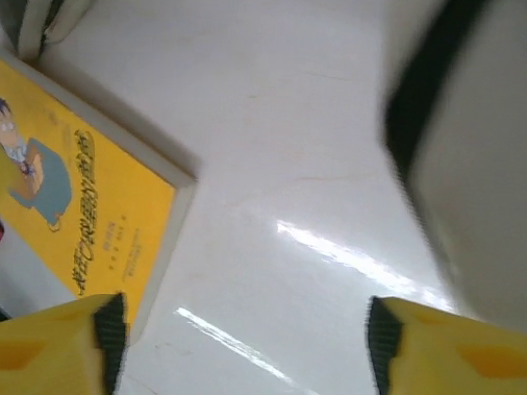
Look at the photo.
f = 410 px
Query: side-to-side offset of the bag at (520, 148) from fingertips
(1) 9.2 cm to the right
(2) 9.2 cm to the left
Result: 1
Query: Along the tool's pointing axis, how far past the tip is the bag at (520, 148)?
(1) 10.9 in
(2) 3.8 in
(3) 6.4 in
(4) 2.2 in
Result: 4
